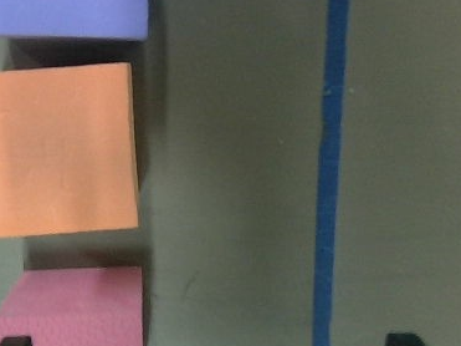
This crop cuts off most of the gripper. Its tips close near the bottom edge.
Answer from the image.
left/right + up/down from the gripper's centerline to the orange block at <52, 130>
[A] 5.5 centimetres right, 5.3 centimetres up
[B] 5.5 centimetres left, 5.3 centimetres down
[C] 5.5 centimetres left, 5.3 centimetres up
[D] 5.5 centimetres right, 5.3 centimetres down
C
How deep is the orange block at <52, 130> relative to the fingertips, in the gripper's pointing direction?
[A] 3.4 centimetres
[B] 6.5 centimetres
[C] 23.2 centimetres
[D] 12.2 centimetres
B
